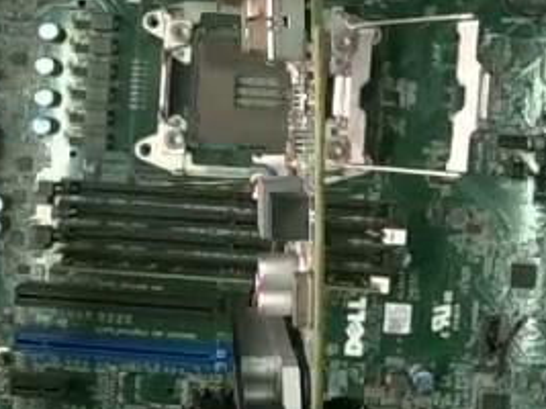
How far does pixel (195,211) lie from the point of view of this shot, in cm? 35 centimetres.
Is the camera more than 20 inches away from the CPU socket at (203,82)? Nope.
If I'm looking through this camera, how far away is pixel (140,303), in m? 0.35 metres.
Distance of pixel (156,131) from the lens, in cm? 35 centimetres.
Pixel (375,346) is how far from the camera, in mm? 360 millimetres.
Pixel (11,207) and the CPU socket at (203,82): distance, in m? 0.10 metres.
